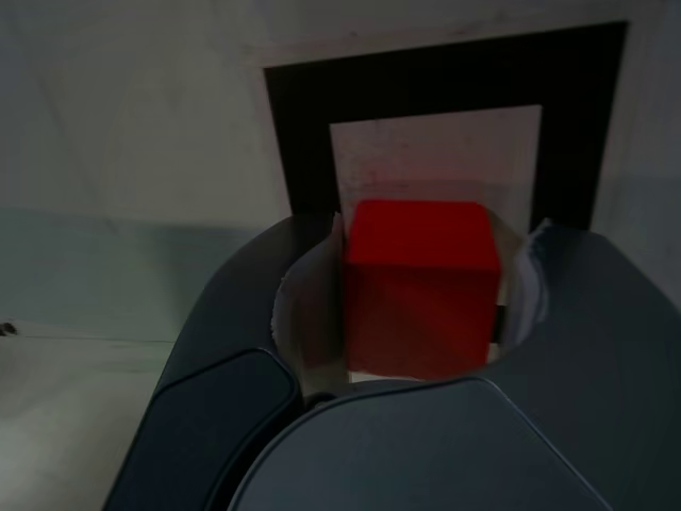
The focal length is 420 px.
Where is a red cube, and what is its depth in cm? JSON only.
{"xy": [420, 287], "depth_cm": 10.8}
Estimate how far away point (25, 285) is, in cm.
19.4
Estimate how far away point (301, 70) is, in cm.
12.3
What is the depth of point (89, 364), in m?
0.216
